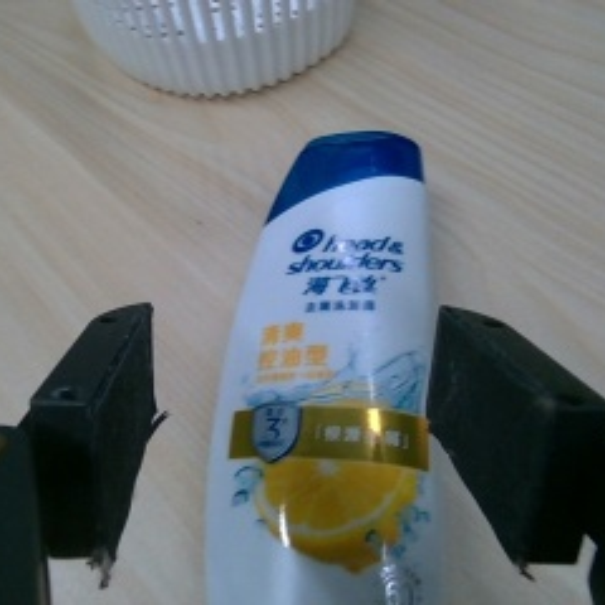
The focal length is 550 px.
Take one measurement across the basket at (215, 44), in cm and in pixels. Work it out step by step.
Real size ≈ 10.8 cm
Edges: (102, 49), (336, 49)
Size in pixels = 336 − 102 = 234 px
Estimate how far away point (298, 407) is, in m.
0.14
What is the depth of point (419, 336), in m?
0.15
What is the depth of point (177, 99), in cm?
25.5
